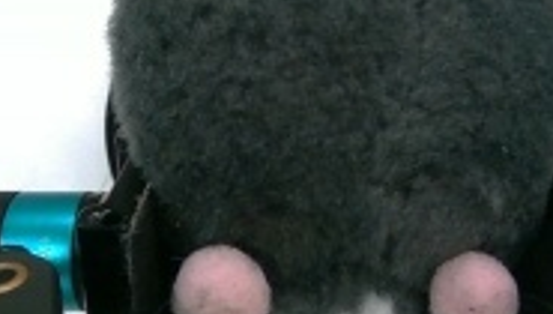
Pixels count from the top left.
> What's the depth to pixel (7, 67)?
33.4 cm
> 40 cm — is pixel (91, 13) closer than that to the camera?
yes
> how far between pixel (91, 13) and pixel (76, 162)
8.2 cm
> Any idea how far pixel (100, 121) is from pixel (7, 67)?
6.5 cm
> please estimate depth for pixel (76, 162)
30.8 cm
